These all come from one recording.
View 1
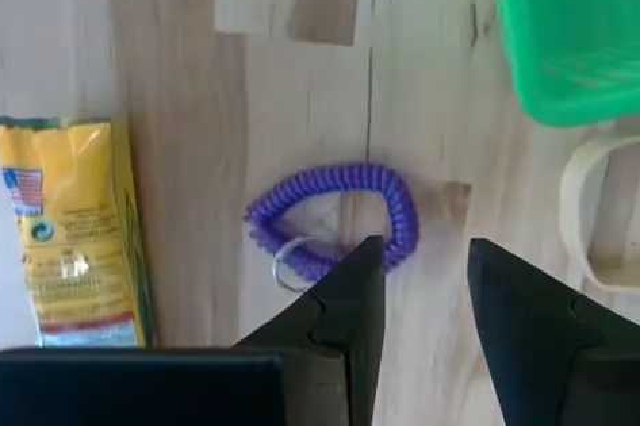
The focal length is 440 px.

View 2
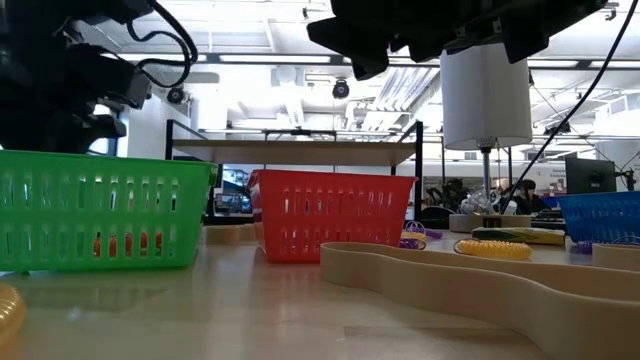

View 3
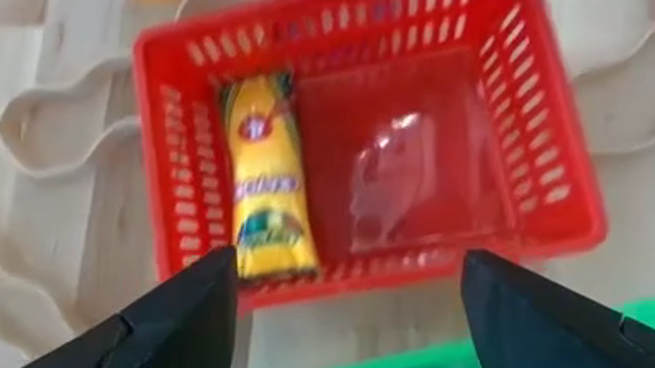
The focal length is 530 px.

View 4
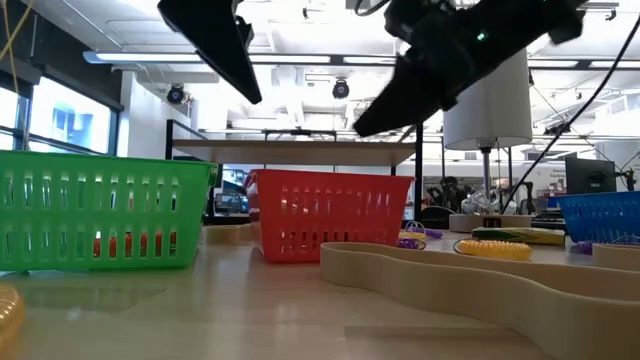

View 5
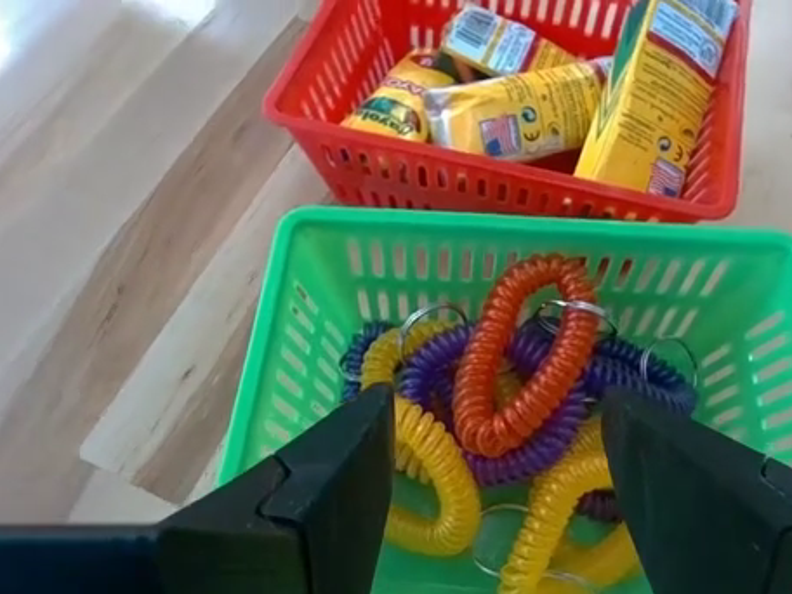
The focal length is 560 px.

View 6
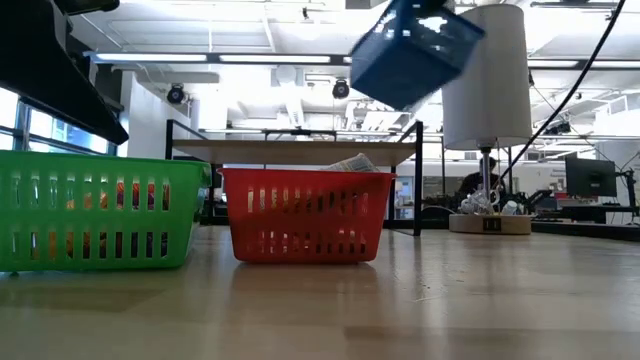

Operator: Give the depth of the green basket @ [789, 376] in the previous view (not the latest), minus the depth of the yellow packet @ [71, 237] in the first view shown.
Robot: 0.028 m
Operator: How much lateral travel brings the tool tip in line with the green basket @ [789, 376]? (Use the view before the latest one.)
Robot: 0.085 m right
